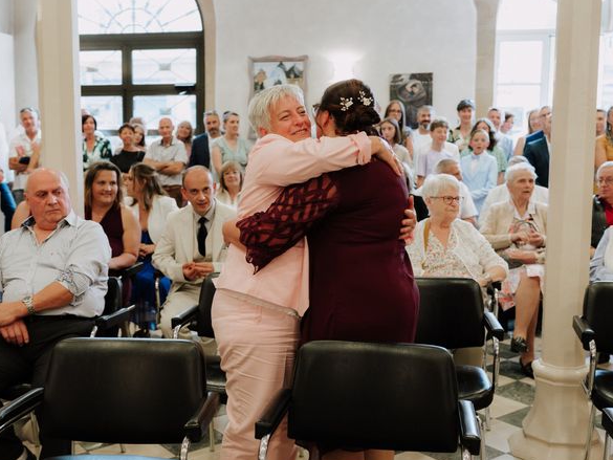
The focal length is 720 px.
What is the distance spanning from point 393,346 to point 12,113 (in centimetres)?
971

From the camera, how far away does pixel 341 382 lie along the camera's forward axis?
2.06 m

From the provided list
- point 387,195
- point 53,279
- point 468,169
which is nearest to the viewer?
point 387,195

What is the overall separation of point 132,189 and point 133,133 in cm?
260

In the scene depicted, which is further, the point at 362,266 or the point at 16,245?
the point at 16,245

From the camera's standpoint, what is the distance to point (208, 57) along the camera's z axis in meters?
10.3

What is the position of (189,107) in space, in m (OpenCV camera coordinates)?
(-1.77, -1.85, 10.79)

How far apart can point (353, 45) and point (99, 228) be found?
7321 mm

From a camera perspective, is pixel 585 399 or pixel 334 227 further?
pixel 585 399

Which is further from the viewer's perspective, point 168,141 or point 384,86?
point 384,86

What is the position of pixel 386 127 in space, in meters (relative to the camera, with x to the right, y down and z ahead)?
(0.74, -0.96, 6.72)

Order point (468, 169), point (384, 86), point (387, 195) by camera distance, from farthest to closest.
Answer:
point (384, 86)
point (468, 169)
point (387, 195)

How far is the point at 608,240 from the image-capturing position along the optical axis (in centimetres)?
416

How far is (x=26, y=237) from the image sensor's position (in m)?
3.10

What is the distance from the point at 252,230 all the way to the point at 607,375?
1838 mm

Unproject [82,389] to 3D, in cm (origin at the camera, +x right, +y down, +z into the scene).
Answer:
(-67, 47, 213)

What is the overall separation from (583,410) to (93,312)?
2199 millimetres

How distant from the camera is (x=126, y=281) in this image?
13.3 feet

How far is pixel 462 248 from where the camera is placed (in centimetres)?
383

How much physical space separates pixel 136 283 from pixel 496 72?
23.4 feet

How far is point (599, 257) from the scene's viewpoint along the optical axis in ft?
13.8

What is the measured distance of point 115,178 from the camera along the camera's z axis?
407 cm

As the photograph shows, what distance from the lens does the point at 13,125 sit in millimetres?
10473
